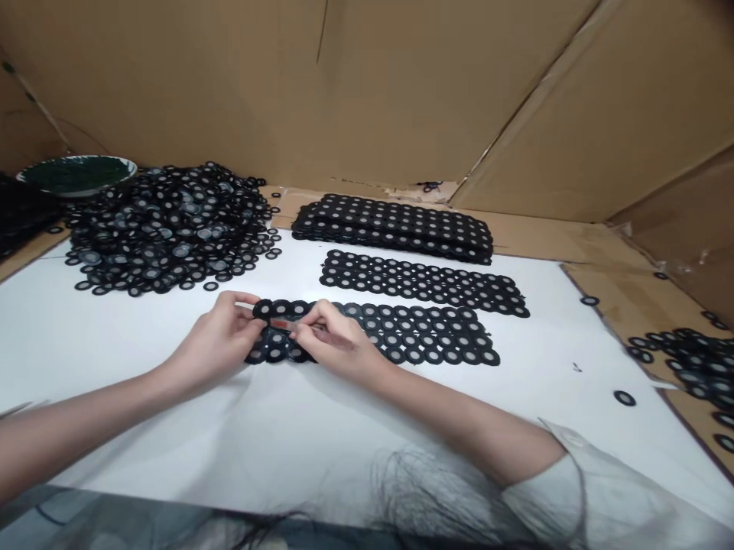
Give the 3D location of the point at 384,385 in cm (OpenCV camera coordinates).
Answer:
(1.3, 12.8, 21.5)

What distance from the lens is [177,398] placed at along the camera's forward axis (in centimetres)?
15.3

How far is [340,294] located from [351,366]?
13.5 cm

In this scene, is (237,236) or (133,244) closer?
(133,244)

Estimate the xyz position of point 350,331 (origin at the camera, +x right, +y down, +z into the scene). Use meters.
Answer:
(-0.017, 0.071, 0.229)

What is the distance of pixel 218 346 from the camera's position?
0.582 feet

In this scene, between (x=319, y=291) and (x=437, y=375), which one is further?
(x=319, y=291)

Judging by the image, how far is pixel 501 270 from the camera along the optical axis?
0.45 m

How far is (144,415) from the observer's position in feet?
0.46

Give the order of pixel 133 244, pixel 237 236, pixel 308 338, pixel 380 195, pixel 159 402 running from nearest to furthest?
pixel 159 402, pixel 308 338, pixel 133 244, pixel 237 236, pixel 380 195

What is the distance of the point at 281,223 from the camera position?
16.21 inches

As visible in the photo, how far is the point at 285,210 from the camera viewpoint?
1.443 feet

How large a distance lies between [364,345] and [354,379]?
0.04 meters

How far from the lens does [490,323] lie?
0.36 meters

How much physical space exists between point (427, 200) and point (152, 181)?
519 mm

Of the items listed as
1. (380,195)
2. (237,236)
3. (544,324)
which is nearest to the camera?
(237,236)

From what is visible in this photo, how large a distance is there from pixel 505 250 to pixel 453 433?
1.362 feet

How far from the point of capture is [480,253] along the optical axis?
17.07 inches

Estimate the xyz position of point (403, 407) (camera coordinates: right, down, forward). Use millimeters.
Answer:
(29, 150, 215)

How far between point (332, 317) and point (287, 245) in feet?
0.69

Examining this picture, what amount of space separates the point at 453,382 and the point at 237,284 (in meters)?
0.30

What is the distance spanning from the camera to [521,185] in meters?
0.53
